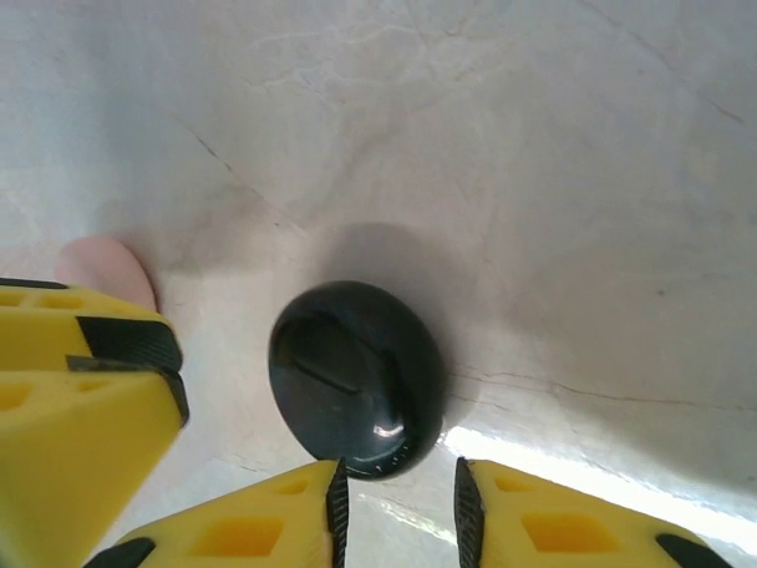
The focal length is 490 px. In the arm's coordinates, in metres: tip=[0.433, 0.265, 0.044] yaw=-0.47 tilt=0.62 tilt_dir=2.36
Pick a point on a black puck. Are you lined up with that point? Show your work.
Black puck: pixel (359, 392)
Where the gripper would land if lowered vertically: (444, 443)
Offset right in the image ≈ -0.016 m
Offset up in the image ≈ 0.012 m
Image right, in the arm's axes = (cos(yaw), sin(yaw)) = (cos(-0.47), sin(-0.47)) = (0.892, -0.453)
Image up, in the arm's axes = (-sin(yaw), cos(yaw)) = (0.453, 0.892)
Move = offset right · image right + offset up · image up = -0.016 · (0.892, -0.453) + 0.012 · (0.453, 0.892) = (-0.009, 0.018) m
New position = tip + move = (0.433, 0.265) + (-0.009, 0.018) = (0.424, 0.283) m
Length of the move = √((-0.009)² + 0.018²) = 0.02012 m
Lined up (within 0.02 m)? 0.02012 ≥ 0.02, so no
